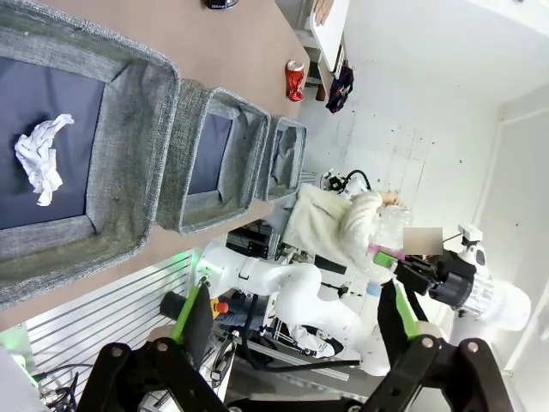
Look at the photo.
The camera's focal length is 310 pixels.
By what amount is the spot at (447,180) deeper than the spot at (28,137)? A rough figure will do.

The spot at (447,180) is 125 in farther back.

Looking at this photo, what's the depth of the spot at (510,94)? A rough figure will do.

It's roughly 100 in from the lens.

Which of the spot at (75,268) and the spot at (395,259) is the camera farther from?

I'd go with the spot at (395,259).

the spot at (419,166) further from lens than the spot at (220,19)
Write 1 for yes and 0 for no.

1

